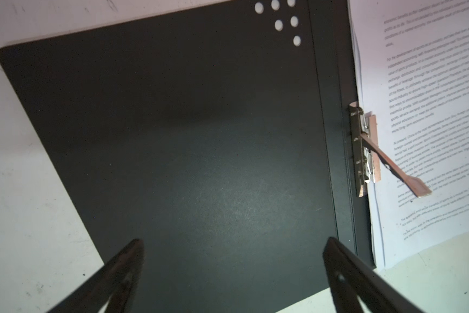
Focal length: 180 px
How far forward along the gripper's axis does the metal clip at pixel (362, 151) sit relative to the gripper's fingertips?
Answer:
Around 11.0 cm
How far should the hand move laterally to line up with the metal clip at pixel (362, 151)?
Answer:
Right by 14.5 cm
